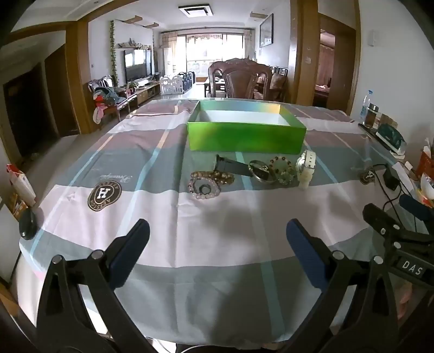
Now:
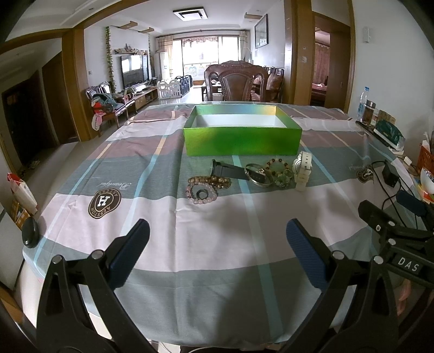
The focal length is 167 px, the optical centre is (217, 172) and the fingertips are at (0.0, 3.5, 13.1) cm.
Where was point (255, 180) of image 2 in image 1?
[258, 176]
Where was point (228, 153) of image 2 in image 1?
[231, 149]
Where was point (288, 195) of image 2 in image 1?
[290, 193]
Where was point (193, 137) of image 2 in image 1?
[196, 132]
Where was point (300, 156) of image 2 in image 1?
[303, 155]
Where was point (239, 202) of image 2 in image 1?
[241, 198]
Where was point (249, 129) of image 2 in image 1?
[253, 126]
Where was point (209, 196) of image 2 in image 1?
[212, 192]
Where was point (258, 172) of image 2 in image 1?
[262, 168]
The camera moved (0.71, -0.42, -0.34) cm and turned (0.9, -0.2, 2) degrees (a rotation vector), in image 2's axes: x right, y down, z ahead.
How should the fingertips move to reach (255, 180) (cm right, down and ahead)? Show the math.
Same point in image 1: (258, 176)
Lens distortion: small
Corrected for the turn = (258, 176) rotated by (-0.9, 0.2, -2) degrees = (259, 177)
Parallax in x = 259 − 255 = 4 px, too small to triangulate
Depth by eye ≈ 30.3 cm
Right of the camera ≈ 7.1 cm
Down from the camera ≈ 1.5 cm
Offset = (right, down, depth) − fingertips = (7.1, 1.5, 30.3) − (0.0, 3.5, 13.1) = (7.1, -2.0, 17.2) cm
Between the fingers? no
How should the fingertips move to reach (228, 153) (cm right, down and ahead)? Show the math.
Same point in image 1: (231, 149)
Lens distortion: small
Corrected for the turn = (231, 149) rotated by (-0.9, 0.2, -2) degrees = (231, 151)
Parallax in x = 231 − 228 = 3 px, too small to triangulate
Depth by eye ≈ 38.6 cm
Right of the camera = (x − centre x) × depth ÷ focal length = (228 − 217) × 38.6 ÷ 167 = 2.5 cm
Down from the camera = (y − centre y) × depth ÷ focal length = (153 − 172) × 38.6 ÷ 167 = -4.4 cm
Offset = (right, down, depth) − fingertips = (2.5, -4.4, 38.6) − (0.0, 3.5, 13.1) = (2.5, -7.9, 25.5) cm
Between the fingers? no
